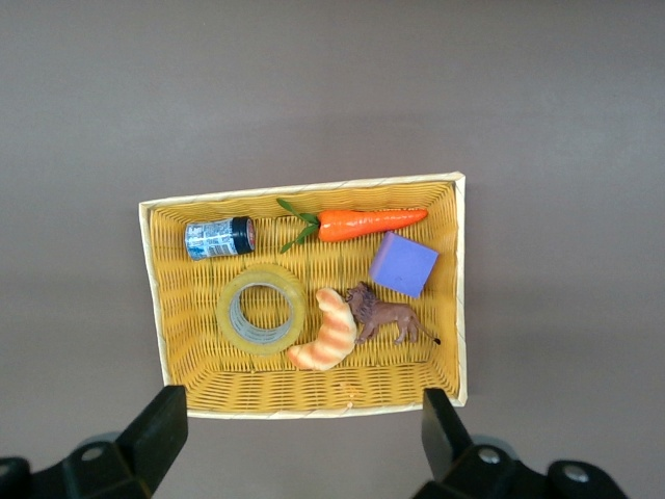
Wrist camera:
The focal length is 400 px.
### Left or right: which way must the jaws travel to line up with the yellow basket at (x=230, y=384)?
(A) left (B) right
(A)

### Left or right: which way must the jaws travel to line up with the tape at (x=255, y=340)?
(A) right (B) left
(B)

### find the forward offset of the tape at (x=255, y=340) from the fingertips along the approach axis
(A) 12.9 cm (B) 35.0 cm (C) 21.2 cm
(B)

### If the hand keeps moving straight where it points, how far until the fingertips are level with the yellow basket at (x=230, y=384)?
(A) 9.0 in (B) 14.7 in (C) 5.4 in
(B)

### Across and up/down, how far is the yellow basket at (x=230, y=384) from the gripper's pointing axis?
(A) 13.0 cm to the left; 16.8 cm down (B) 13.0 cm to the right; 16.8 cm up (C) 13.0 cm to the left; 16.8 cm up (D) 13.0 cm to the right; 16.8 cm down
(A)

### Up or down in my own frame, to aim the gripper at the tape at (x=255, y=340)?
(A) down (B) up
(A)

